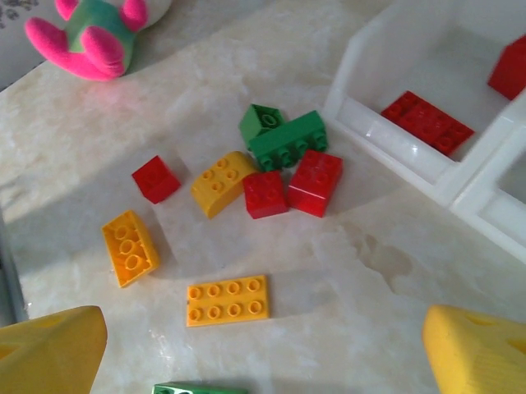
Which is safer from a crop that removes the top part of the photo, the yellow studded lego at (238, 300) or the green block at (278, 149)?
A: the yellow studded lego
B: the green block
A
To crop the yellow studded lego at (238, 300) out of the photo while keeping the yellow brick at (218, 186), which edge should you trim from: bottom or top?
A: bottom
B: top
A
